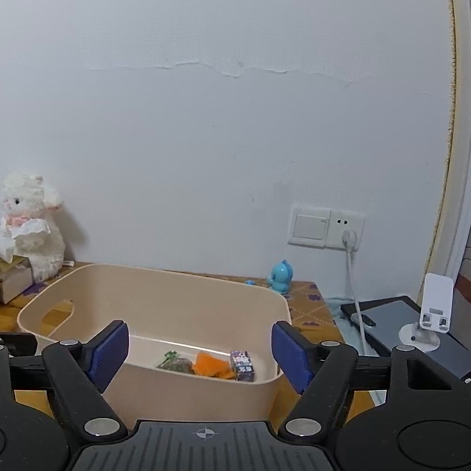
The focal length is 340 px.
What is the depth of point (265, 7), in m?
0.584
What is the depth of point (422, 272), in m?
0.781
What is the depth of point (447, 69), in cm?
59.5
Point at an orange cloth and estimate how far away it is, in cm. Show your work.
Position in the image: (208, 366)
Opposite edges: (195, 362), (231, 369)
Size in the image = sqrt((231 - 195)^2 + (369 - 362)^2) = 37 px
True size: about 4.8 cm
Distance = focal length * true size / size in the image = 340 * 4.8 / 37 = 44.1 cm
